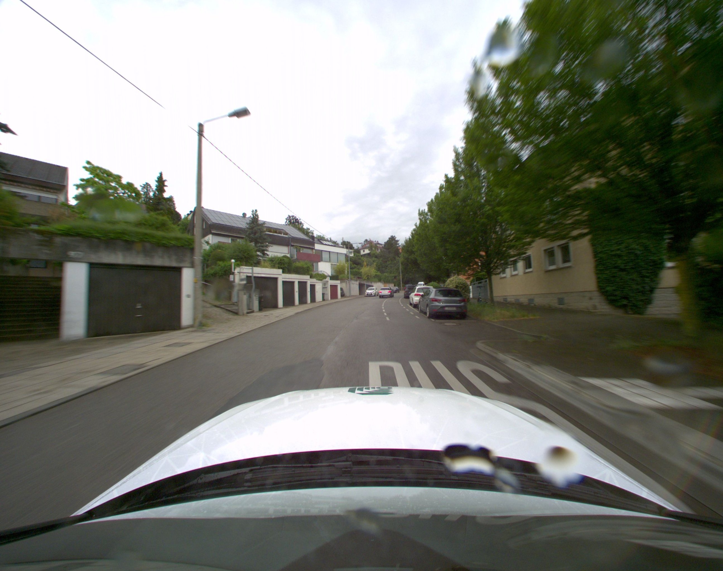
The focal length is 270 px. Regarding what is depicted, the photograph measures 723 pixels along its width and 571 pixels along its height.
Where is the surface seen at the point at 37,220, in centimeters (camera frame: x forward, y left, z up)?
(1268, 1541, 292)

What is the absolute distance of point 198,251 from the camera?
10.4 meters

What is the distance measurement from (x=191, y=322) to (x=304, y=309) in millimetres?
8180

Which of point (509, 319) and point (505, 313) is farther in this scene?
point (505, 313)

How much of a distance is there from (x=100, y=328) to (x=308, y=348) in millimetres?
7384

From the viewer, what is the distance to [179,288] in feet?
33.7

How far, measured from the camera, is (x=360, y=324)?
1061 centimetres

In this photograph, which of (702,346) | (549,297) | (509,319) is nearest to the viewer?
(702,346)

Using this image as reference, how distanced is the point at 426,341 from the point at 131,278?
33.1ft

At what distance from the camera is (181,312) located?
10205 mm

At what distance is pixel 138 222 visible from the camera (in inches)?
521

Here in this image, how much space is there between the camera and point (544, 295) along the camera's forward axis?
14638 mm

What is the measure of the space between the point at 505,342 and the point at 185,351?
758 cm

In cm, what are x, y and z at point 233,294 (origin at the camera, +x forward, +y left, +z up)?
(1661, 819, -61)

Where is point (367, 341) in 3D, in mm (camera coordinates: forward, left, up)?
(7450, -32, -1563)

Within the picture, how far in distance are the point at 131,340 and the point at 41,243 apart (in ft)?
12.1

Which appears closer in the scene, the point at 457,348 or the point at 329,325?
the point at 457,348

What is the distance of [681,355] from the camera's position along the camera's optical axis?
470 centimetres

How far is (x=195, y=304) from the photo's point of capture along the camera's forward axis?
1018 cm

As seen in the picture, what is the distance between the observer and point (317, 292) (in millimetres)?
31553

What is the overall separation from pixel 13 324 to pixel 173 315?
15.2 ft

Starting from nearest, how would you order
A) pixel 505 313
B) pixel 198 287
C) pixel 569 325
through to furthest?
1. pixel 569 325
2. pixel 198 287
3. pixel 505 313

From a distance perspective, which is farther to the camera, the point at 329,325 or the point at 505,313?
the point at 505,313
